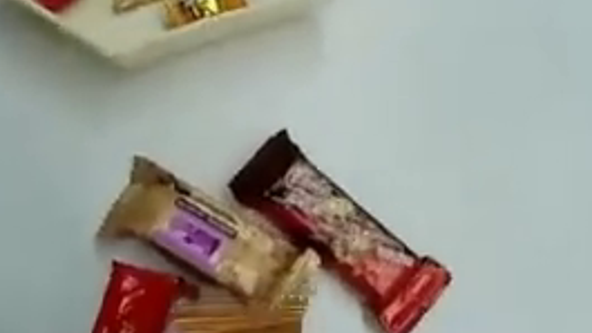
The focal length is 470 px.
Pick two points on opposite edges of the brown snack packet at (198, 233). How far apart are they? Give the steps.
Physical size ≈ 8.8 cm
Opposite edges: (119, 194), (308, 289)
Size in pixels = √((308 - 119)² + (289 - 194)²) = 212 px
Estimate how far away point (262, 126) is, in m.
0.214
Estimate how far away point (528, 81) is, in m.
0.237
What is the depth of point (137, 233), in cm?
17.8
